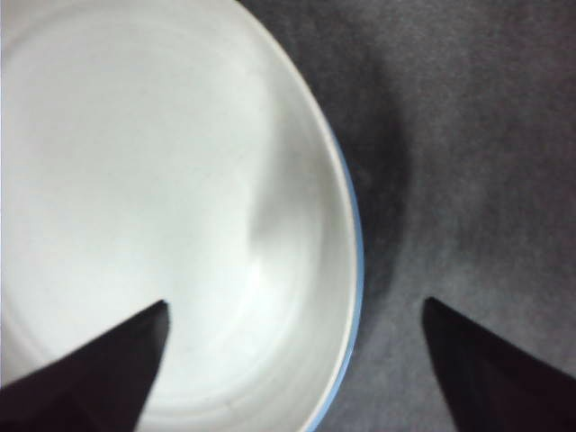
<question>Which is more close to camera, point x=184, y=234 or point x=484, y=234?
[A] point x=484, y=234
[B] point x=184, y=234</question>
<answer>A</answer>
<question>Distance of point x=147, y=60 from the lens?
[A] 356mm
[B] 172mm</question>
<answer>B</answer>
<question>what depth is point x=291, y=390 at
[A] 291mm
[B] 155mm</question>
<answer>B</answer>
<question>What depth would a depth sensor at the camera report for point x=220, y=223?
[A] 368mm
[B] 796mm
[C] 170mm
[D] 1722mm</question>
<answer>C</answer>
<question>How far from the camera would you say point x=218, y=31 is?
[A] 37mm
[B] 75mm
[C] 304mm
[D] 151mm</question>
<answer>D</answer>
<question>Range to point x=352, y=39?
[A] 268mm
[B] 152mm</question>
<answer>B</answer>
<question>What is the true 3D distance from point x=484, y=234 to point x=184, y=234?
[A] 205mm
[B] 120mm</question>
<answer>B</answer>
